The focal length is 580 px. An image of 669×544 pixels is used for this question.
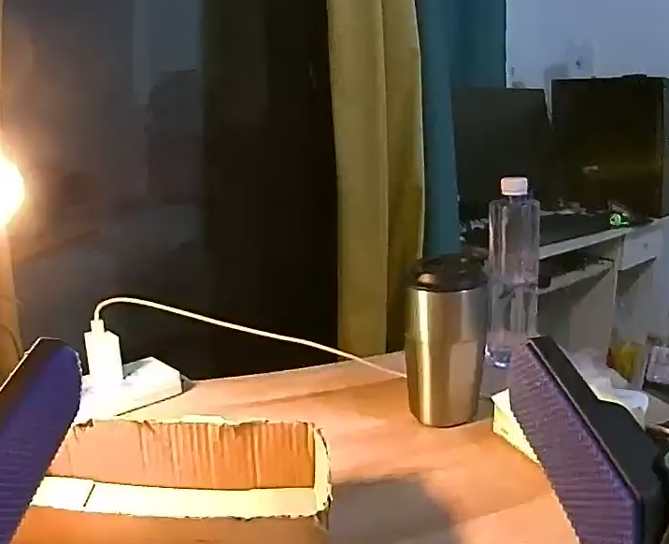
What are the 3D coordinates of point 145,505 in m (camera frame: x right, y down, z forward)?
(-0.156, 0.205, 0.446)

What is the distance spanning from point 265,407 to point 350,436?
11.6 centimetres

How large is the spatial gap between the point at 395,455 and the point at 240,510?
0.523 ft

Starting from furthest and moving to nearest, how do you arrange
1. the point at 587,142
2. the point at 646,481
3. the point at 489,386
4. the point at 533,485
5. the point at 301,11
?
the point at 587,142 > the point at 301,11 > the point at 489,386 > the point at 533,485 > the point at 646,481

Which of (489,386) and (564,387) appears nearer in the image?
(564,387)

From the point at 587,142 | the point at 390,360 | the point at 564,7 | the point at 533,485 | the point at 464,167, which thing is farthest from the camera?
the point at 564,7

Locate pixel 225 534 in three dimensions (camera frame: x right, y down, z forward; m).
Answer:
(-0.068, 0.176, 0.348)

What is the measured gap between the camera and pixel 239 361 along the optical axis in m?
1.191

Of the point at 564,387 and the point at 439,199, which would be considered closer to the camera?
the point at 564,387

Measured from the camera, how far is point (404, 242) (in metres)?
1.203

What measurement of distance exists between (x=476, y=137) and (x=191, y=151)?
887 mm

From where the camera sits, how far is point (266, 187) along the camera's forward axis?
47.60 inches

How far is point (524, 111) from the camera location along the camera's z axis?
67.91 inches

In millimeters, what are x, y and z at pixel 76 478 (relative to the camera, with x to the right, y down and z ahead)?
(-229, 197, 466)

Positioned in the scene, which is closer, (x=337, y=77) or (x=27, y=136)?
(x=27, y=136)

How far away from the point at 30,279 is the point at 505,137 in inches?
54.95

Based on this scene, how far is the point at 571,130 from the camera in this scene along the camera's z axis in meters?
1.807

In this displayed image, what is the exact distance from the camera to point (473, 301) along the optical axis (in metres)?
0.534

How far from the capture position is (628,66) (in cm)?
183.7

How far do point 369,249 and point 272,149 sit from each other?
30.4 cm

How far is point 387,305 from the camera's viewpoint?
3.957ft

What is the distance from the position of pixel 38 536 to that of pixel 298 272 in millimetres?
951

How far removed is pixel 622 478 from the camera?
0.077 metres
